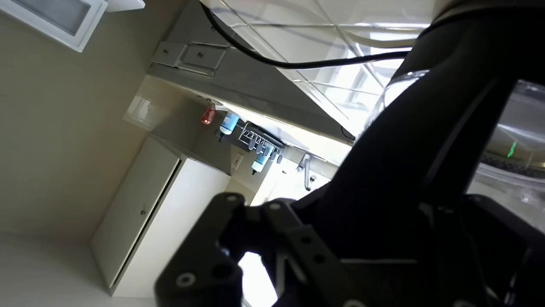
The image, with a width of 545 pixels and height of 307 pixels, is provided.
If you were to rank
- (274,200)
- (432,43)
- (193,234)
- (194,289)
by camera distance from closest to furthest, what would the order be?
(194,289) < (193,234) < (274,200) < (432,43)

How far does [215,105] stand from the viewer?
6.700 feet

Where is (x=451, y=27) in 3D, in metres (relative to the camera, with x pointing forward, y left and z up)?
(0.206, -0.116, 0.084)

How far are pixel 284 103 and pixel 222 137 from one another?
0.805 meters

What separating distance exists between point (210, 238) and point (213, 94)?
179.7 centimetres

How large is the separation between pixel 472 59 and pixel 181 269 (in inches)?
6.61

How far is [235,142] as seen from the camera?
2.074 m

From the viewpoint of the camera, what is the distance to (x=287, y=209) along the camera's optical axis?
0.121 metres

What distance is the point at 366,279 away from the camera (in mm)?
88

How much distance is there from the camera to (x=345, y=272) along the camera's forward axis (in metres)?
0.080

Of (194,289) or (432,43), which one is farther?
(432,43)

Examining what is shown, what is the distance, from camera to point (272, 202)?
0.423ft

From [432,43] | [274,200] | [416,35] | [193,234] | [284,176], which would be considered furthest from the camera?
[284,176]

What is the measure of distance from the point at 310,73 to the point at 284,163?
174.9 cm

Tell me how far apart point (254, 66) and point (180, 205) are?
1313 millimetres

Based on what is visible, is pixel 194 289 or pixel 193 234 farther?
pixel 193 234

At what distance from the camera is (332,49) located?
37.9 centimetres

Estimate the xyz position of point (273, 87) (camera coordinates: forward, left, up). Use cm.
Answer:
(146.0, 0.8, 31.7)

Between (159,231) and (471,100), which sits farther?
(159,231)

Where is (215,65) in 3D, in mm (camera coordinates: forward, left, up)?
(1945, 373, 555)

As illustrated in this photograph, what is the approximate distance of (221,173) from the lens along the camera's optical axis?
2.529 meters

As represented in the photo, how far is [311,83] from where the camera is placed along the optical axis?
531mm

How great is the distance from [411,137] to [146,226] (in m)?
2.511
